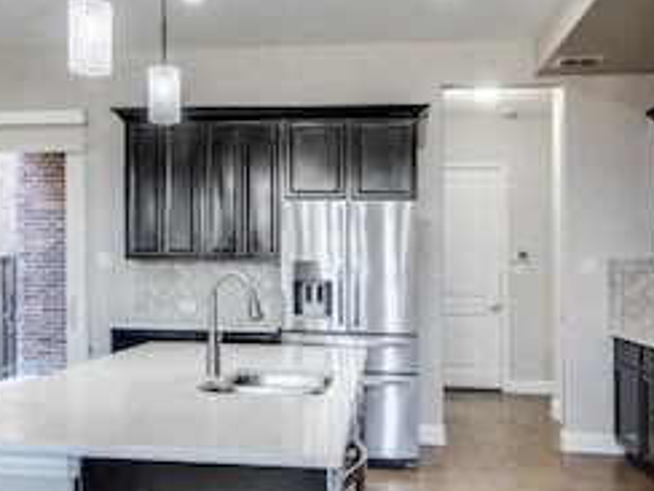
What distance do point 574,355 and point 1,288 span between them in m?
4.28

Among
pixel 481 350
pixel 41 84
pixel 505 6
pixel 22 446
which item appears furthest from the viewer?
pixel 481 350

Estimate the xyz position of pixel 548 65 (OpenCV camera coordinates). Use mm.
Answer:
(1447, -1187, 5472)

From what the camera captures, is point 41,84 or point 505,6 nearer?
point 505,6

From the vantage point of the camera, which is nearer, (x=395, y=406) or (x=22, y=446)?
(x=22, y=446)

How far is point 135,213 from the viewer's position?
224 inches

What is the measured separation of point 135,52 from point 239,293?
1.98 metres

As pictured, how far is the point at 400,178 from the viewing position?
5361mm

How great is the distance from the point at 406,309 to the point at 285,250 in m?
0.86

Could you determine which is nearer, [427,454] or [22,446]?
[22,446]

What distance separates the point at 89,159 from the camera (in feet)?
20.0

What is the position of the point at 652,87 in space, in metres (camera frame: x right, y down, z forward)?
(2.20, -1.08, 5.68)

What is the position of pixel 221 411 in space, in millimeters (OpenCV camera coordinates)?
(-301, 465, 2262)

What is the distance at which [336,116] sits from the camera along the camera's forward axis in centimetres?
542

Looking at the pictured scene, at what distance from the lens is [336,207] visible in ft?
17.3

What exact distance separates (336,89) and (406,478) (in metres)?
2.76

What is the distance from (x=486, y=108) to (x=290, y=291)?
11.6ft

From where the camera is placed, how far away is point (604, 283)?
5685 millimetres

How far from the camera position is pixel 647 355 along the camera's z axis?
4874 millimetres

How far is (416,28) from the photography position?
18.2 ft

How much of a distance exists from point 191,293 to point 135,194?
2.75 feet

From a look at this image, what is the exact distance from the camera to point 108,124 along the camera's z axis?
609 cm

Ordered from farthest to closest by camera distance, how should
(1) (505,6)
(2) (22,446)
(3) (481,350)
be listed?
(3) (481,350)
(1) (505,6)
(2) (22,446)
